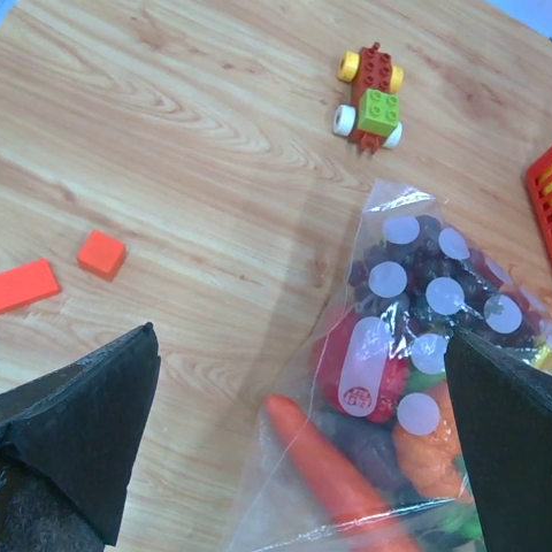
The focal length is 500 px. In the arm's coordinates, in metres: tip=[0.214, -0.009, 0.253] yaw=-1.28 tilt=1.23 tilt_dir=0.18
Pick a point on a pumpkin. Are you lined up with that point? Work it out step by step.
Pumpkin: pixel (428, 453)
Where the gripper would land if it went straight down: (206, 403)
Gap right in the image ≈ 0.126 m
Gap up in the image ≈ -0.035 m
Image right, in the arm's axes = (cos(yaw), sin(yaw)) = (cos(-1.28), sin(-1.28)) = (0.287, -0.958)
Image up, in the arm's axes = (-sin(yaw), cos(yaw)) = (0.958, 0.287)
Move = gap right * image right + gap up * image up = 0.126 * (0.287, -0.958) + (-0.035) * (0.958, 0.287) = (0.003, -0.131) m
Goal = tip + move = (0.214, -0.009) + (0.003, -0.131) = (0.217, -0.140) m
Length of the move = sqrt(0.003^2 + (-0.131)^2) = 0.131 m
Lined up (within 0.02 m)? 0.131 >= 0.02, so no
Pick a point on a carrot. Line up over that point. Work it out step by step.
Carrot: pixel (353, 503)
Where the gripper would land if it went straight down: (206, 403)
Gap right in the image ≈ 0.092 m
Gap up in the image ≈ -0.065 m
Image right, in the arm's axes = (cos(yaw), sin(yaw)) = (cos(-1.28), sin(-1.28)) = (0.287, -0.958)
Image up, in the arm's axes = (-sin(yaw), cos(yaw)) = (0.958, 0.287)
Move = gap right * image right + gap up * image up = 0.092 * (0.287, -0.958) + (-0.065) * (0.958, 0.287) = (-0.036, -0.107) m
Goal = tip + move = (0.214, -0.009) + (-0.036, -0.107) = (0.178, -0.116) m
Length of the move = sqrt((-0.036)^2 + (-0.107)^2) = 0.113 m
Lined up before moving (within 0.02 m)? 0.113 >= 0.02, so no
